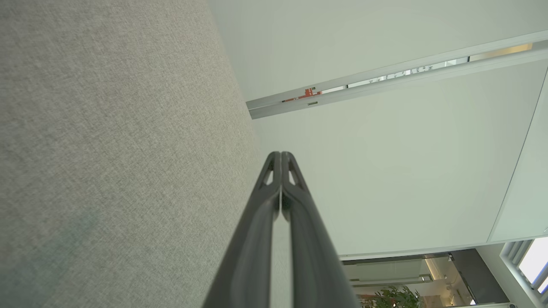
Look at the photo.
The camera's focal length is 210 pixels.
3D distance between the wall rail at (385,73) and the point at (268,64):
377 millimetres.
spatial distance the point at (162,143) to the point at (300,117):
630 millimetres.
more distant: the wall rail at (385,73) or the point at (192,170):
The wall rail at (385,73).
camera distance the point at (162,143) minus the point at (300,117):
-588 millimetres.
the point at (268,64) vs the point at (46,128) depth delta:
580 millimetres.
